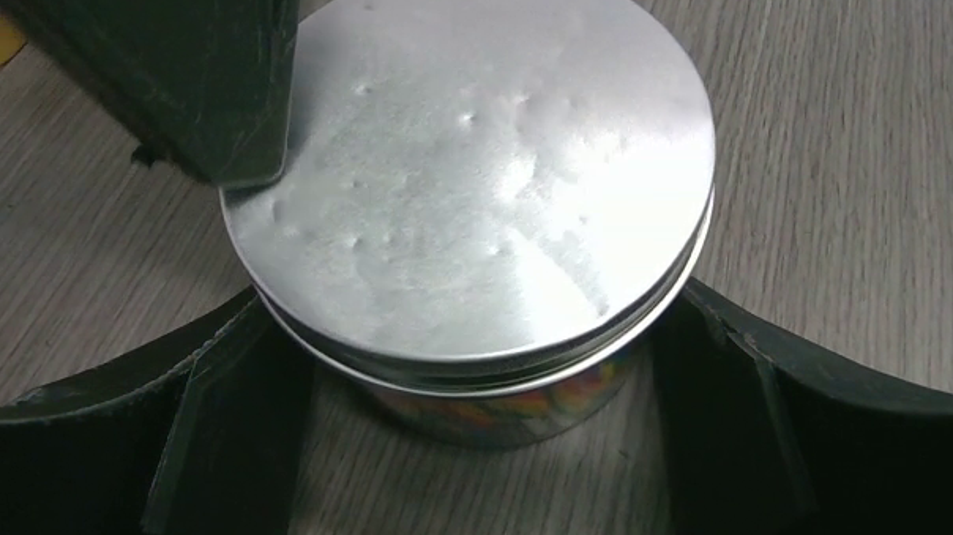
Check whether the round lid sits less than 4.4 in away from the jaw tips. (yes/no)
Answer: yes
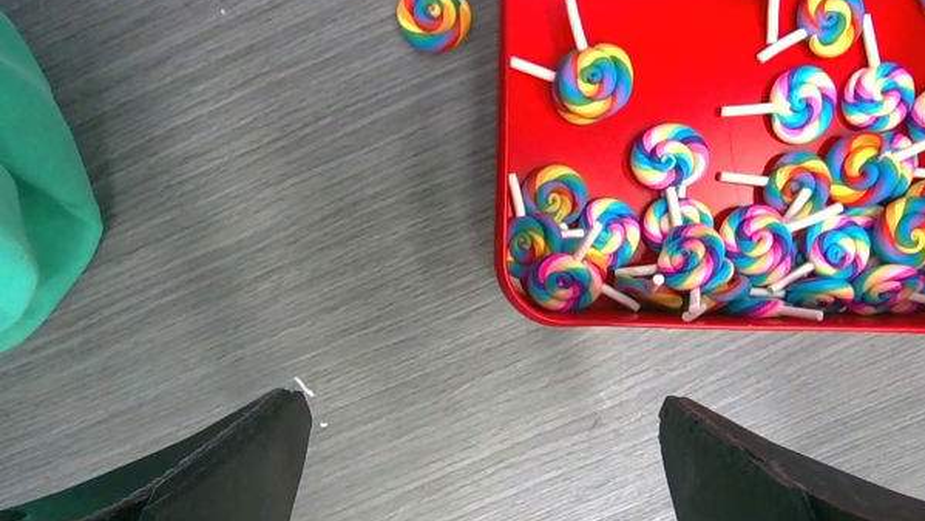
Check whether the red tray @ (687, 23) sits less than 10 in away from the jaw tips. (yes/no)
Answer: yes
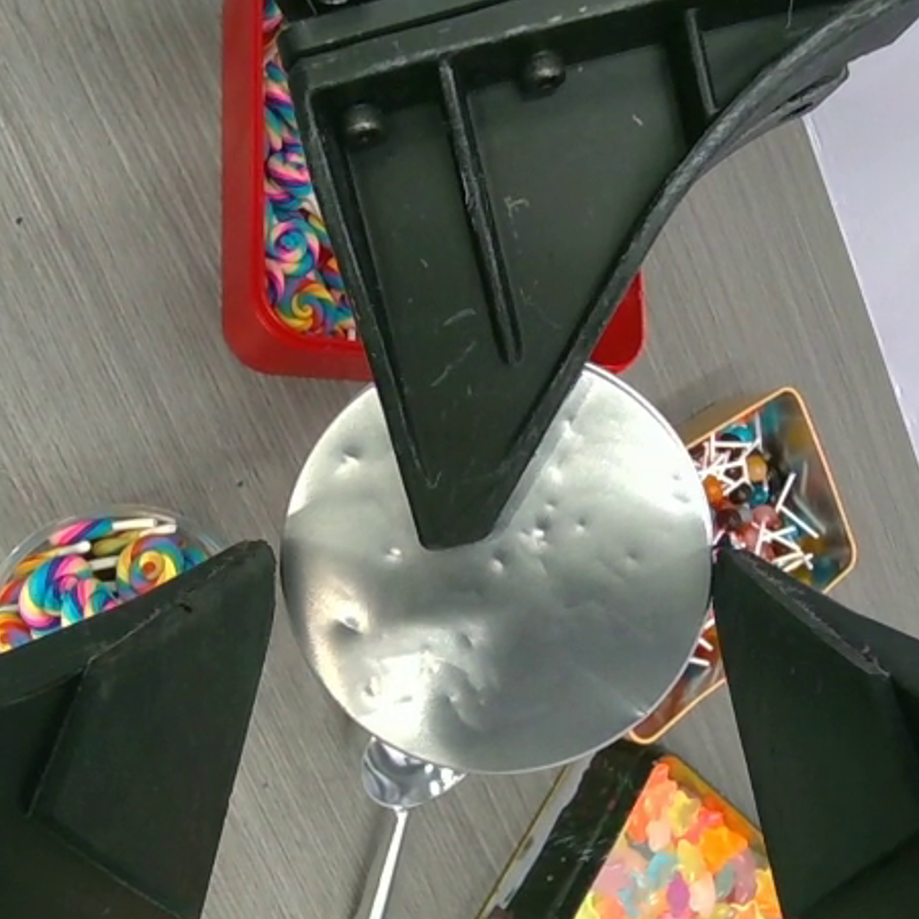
Check whether the shiny metal scoop @ (401, 783) sits less than 20 in away from the jaw tips. (yes/no)
Answer: yes
